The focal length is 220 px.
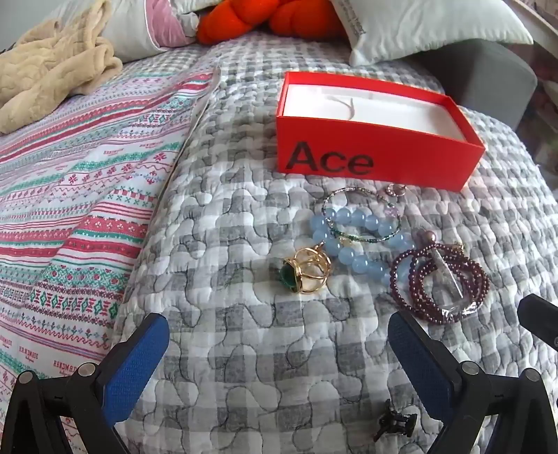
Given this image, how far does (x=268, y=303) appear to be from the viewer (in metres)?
0.152

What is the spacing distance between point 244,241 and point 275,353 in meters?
0.079

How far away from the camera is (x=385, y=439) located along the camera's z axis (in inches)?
3.98

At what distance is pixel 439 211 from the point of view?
191mm

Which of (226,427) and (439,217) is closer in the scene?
(226,427)

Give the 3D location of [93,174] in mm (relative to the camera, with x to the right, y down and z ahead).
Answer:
(-279, -91, 303)

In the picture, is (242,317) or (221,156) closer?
(242,317)

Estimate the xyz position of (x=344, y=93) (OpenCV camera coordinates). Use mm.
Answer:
(64, -141, 224)

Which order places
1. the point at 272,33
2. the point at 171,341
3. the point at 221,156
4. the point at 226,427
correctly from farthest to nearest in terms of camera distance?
1. the point at 272,33
2. the point at 221,156
3. the point at 171,341
4. the point at 226,427

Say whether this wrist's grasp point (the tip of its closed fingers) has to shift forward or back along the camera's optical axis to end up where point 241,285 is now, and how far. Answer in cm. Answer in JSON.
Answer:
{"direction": "forward", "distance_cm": 2.9}

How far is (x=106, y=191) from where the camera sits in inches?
10.52

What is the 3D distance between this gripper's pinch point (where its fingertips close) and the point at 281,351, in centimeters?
3.1

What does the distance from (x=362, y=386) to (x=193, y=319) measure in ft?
0.356

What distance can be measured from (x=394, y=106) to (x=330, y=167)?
104 millimetres

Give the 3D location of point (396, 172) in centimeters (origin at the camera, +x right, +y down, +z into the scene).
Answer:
(9.9, -5.3, 20.0)

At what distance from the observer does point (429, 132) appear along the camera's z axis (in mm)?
198

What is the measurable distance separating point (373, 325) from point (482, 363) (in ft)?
0.298

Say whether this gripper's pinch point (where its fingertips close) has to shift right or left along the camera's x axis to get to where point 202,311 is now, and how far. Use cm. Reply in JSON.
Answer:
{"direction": "left", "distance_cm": 4.8}

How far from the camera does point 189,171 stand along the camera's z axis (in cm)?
23.2

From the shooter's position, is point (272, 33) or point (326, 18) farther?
point (272, 33)

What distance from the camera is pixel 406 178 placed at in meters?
0.203

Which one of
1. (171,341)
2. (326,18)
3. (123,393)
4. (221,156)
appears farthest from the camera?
(326,18)

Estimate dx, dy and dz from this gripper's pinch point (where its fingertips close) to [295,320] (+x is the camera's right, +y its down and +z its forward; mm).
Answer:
(9, 15, 15)

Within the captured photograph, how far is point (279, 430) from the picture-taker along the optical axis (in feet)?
0.357

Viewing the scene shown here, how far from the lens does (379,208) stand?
194 mm

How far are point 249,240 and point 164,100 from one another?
35.8 centimetres

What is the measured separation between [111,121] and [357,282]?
509 millimetres
